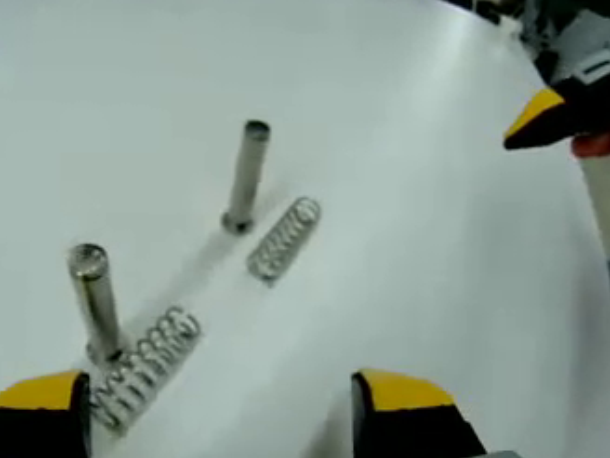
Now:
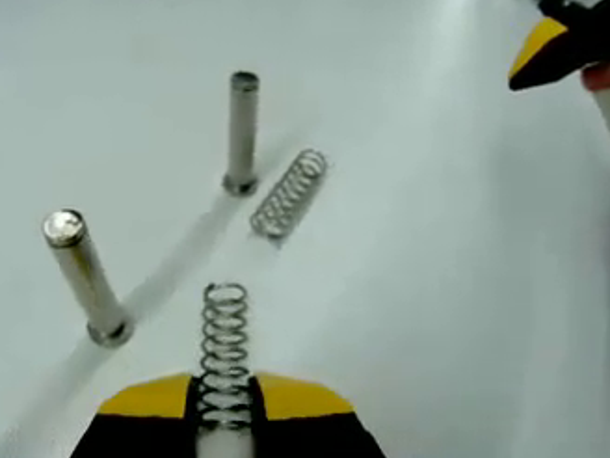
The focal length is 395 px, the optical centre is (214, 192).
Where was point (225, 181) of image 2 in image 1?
[224, 218]
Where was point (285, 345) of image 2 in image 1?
[271, 380]
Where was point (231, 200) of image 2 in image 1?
[228, 236]
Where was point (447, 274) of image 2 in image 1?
[424, 325]
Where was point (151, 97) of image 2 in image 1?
[156, 122]
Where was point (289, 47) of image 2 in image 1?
[292, 86]
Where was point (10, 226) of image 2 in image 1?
[9, 236]
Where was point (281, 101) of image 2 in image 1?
[282, 141]
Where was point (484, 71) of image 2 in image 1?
[478, 127]
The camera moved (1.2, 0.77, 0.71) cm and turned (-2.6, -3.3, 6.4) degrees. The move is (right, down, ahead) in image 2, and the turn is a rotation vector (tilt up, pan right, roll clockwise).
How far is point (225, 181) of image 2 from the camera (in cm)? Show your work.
Same point in image 1: (224, 218)
Lens distortion: small
With the camera's turn undone = (224, 218) rotated by (2.6, 3.3, -6.4) degrees = (249, 198)
Parallax in x = 249 - 225 = 24 px
Pixels from centre = 249 - 214 = 35 px
Depth = (focal length * move right - pixels from centre * move ahead) / parallax = (395 * 1.2 - 35 * 0.71) / 24 = (474 - 24.85) / 24 = 449.15 / 24 = 18.7 cm
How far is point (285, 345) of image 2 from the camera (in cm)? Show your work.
Same point in image 1: (271, 380)
Lens distortion: too large to triangulate
Estimated depth: about 13.0 cm
